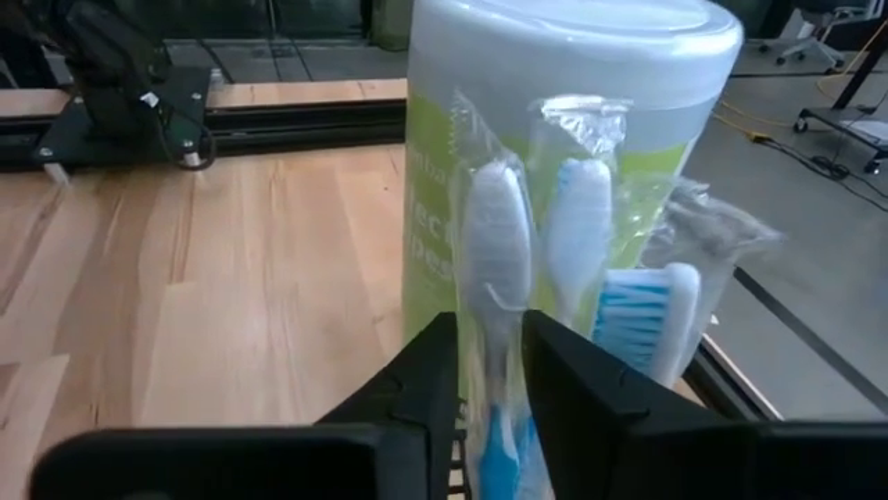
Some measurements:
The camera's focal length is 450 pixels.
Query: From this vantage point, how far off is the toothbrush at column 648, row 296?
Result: Estimated at 11.3 cm.
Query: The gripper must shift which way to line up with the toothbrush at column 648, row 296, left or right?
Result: right
